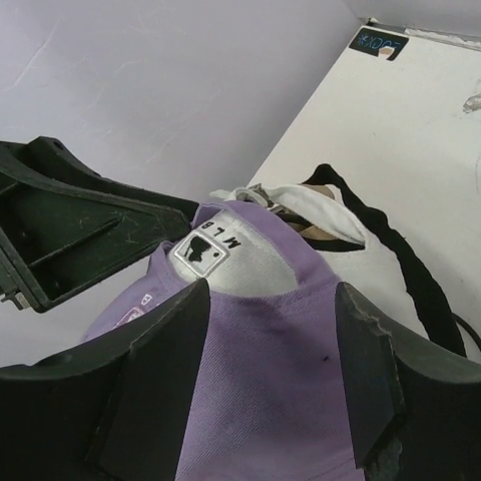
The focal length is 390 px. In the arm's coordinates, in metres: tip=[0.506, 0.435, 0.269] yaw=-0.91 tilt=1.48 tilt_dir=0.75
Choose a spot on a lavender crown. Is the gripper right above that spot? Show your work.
Lavender crown: at (268, 401)
Going straight down, the gripper lands at: (304, 305)
Offset right in the picture ≈ -0.018 m
Offset up in the picture ≈ -0.035 m
Picture right, in the arm's axes = (cos(yaw), sin(yaw)) = (cos(-0.91), sin(-0.91)) = (0.614, -0.790)
Picture up, in the arm's axes = (-sin(yaw), cos(yaw)) = (0.790, 0.614)
Move = offset right × picture right + offset up × picture up = -0.018 × (0.614, -0.790) + (-0.035) × (0.790, 0.614) = (-0.039, -0.007) m
Goal = tip + move = (0.506, 0.435) + (-0.039, -0.007) = (0.467, 0.428) m
Distance to move = √((-0.039)² + (-0.007)²) = 0.040 m
Lined up (within 0.02 m)? 0.040 ≥ 0.02, so no
